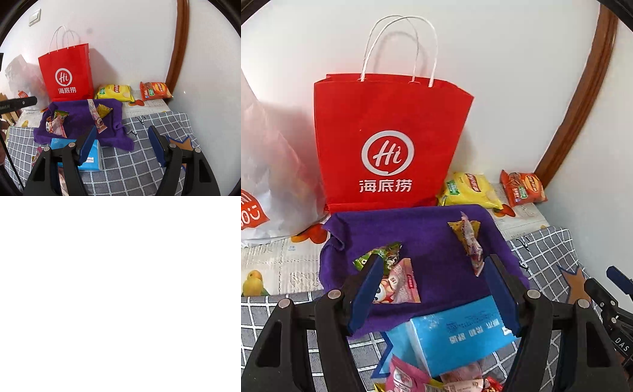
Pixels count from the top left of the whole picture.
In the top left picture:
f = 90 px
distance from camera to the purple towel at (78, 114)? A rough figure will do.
37 centimetres
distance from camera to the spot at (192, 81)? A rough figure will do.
38 centimetres
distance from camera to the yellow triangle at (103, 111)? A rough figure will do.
35 centimetres
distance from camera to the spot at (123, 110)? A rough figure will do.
41 centimetres
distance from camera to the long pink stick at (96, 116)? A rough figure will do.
31 centimetres
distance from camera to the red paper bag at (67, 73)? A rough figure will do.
31 centimetres
